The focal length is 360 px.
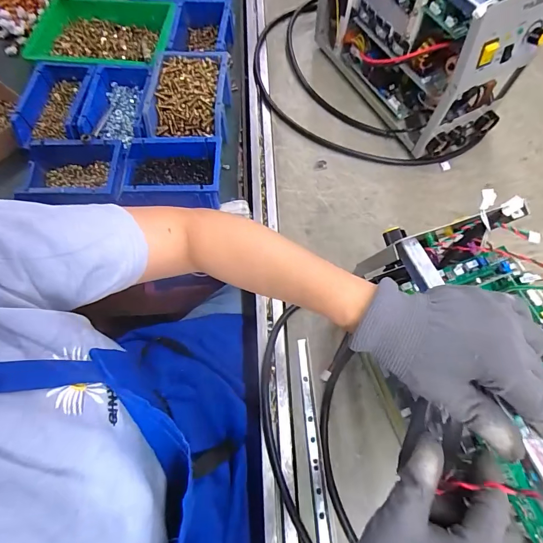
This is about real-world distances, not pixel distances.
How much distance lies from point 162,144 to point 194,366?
1.156 feet

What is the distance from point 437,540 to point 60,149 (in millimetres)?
654

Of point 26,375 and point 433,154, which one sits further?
point 433,154

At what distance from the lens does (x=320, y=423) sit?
18.58 inches

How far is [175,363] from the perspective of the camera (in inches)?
20.99

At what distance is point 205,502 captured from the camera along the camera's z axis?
444 mm

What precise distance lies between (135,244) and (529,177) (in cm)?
65.7

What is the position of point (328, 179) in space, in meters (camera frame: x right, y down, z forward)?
(0.100, -0.160, 0.620)

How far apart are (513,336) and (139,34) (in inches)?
32.55

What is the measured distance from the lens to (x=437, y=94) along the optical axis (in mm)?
551

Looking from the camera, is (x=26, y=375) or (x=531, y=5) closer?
(x=26, y=375)

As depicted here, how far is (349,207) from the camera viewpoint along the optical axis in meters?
0.603

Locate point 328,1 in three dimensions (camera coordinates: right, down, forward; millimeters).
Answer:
(107, -504, 668)

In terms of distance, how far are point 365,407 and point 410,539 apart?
0.238 metres

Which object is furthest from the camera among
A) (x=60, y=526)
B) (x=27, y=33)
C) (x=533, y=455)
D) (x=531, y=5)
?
(x=27, y=33)

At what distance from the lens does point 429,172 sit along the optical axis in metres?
0.623

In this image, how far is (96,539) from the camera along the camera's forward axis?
220 millimetres

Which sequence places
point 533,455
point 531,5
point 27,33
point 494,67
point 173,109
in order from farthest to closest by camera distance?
1. point 27,33
2. point 173,109
3. point 494,67
4. point 531,5
5. point 533,455

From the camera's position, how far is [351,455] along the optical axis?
1.498 feet

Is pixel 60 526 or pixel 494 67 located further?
pixel 494 67

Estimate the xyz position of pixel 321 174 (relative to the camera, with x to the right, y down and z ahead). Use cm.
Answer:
(8.7, -17.0, 62.5)

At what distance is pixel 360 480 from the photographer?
44.0cm

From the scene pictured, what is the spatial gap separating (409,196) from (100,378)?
1.752 feet
